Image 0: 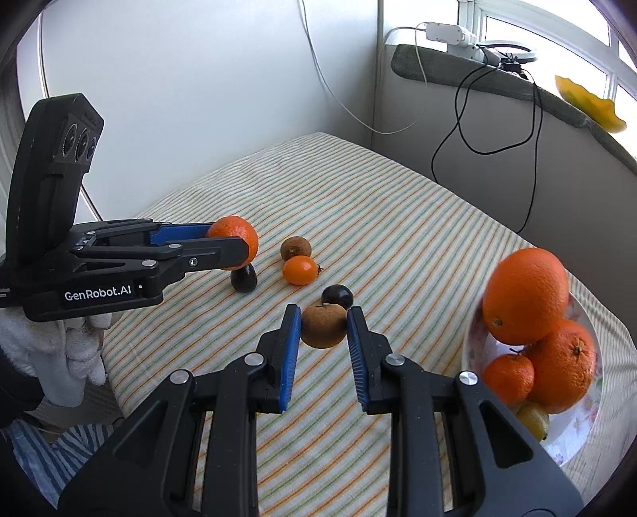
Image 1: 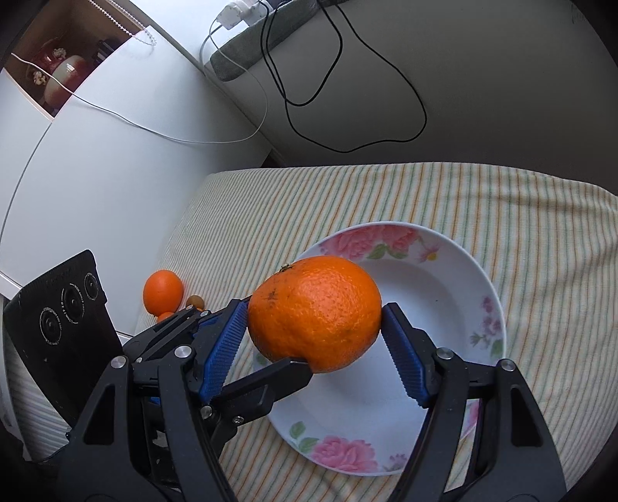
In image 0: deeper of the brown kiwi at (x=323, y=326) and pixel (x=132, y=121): Pixel (x=132, y=121)
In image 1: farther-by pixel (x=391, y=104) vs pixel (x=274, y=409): 0.201 m
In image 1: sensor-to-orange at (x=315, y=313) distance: 0.096 m
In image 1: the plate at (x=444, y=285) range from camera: 0.133 m
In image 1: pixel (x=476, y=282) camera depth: 0.113 m
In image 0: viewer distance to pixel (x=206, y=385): 0.065 m
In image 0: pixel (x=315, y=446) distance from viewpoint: 0.115 m
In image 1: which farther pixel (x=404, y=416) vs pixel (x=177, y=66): Pixel (x=177, y=66)
